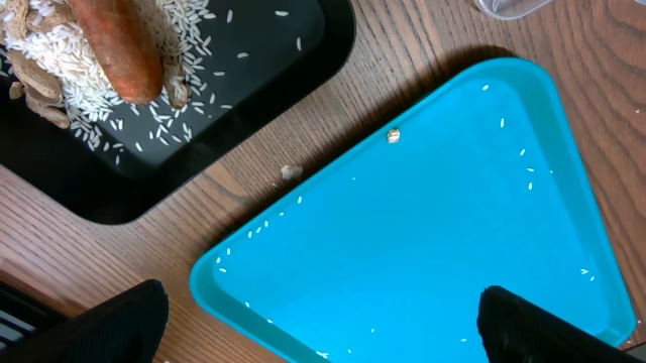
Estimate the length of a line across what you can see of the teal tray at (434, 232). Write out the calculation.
Physical size: about 31.8 cm
Opposite edges: (217, 318), (590, 190)
Apparent size = sqrt((590 - 217)^2 + (318 - 190)^2) = 394 px
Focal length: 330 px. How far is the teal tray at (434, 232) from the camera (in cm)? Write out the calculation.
Distance from the camera = focal length * physical size / apparent size = 330 * 31.8 / 394 = 26.6 cm
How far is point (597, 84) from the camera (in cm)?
22.4
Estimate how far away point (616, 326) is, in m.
0.365
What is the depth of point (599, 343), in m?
0.062
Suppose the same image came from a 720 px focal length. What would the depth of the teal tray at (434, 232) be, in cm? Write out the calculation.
Distance from the camera = focal length * physical size / apparent size = 720 * 31.8 / 394 = 58.1 cm
